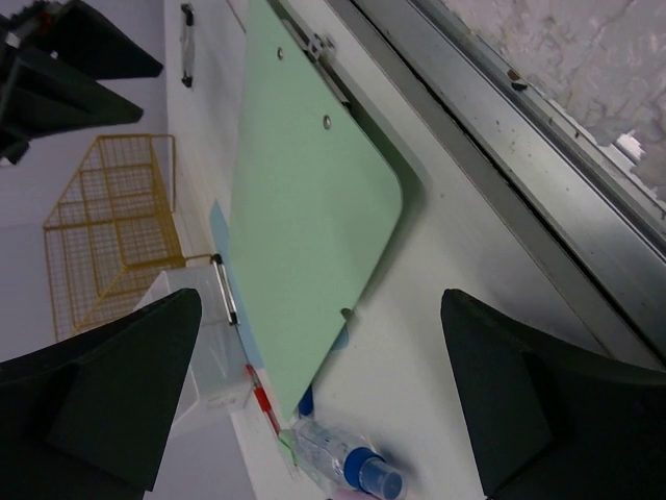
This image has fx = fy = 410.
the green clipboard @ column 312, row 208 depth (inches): 10.7
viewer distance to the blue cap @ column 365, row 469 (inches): 9.1
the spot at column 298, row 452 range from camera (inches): 12.5
